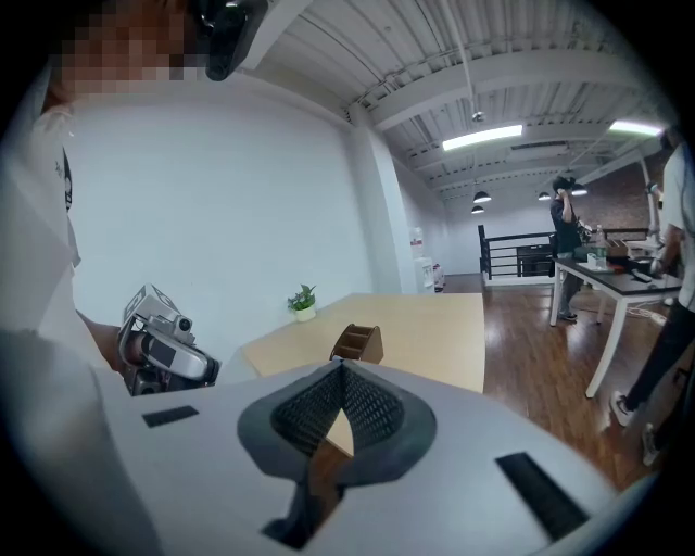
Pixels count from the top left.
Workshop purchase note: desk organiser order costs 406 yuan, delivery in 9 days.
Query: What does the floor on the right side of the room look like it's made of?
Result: The floor looks like it is made of polished brown wood planks.
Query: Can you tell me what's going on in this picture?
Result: A wide-angle view over a dark gripper shows a light-coloured table with a small brown organiser and a plant against a pale wall, while people stand around another table in a large open room.
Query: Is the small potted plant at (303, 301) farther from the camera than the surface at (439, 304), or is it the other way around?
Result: The small potted plant at (303, 301).
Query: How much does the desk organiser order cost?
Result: The desk organiser order costs 406 yuan.
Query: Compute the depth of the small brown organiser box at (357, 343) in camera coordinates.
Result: About 46.6cm.
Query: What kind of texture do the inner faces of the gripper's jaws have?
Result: The inner faces of the jaws have a mesh-like grid texture.
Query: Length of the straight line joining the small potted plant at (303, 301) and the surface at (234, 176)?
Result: About 85.6cm.
